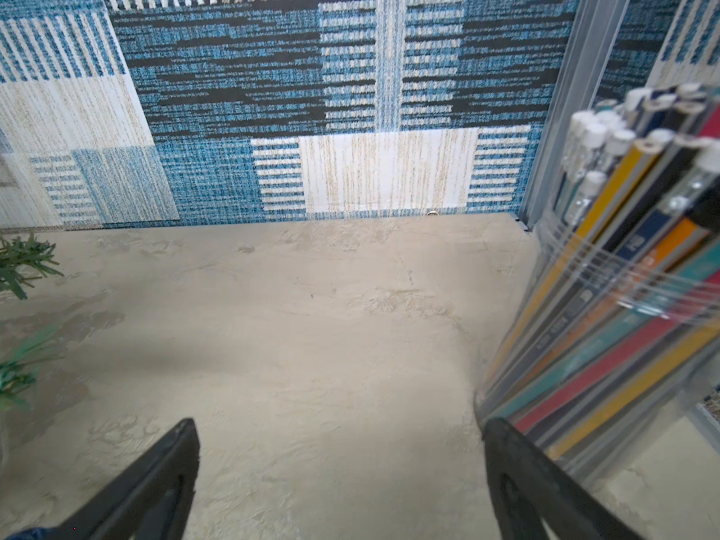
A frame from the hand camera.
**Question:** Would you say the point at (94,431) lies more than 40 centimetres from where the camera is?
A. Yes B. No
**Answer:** B. No

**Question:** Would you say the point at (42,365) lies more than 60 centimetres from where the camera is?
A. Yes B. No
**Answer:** B. No

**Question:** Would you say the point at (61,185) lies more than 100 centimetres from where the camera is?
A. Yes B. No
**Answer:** B. No

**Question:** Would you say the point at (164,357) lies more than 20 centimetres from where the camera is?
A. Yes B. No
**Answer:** A. Yes

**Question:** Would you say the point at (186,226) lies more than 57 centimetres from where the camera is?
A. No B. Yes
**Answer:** A. No

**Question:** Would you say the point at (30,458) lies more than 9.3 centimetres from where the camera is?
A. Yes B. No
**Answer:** A. Yes

